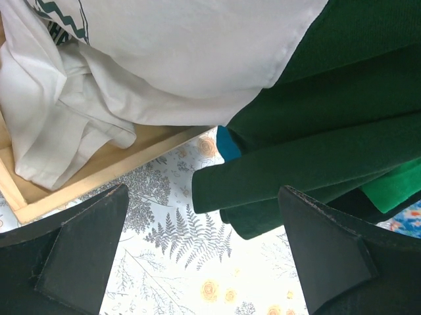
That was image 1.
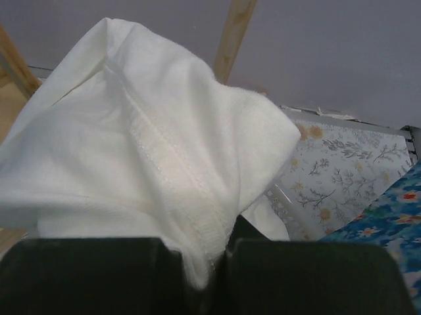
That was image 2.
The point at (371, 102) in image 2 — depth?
about 52.1 centimeters
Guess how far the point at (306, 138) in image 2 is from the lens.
about 50.5 centimeters
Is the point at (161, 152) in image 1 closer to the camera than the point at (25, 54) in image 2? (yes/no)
yes
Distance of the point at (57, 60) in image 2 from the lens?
about 43.7 centimeters
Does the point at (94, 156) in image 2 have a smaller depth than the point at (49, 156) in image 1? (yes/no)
yes
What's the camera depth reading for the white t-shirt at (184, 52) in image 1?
about 20.4 centimeters
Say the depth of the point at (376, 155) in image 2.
about 52.1 centimeters
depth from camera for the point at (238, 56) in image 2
about 42.0 centimeters
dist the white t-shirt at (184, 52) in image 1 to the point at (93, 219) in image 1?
about 15.0 centimeters
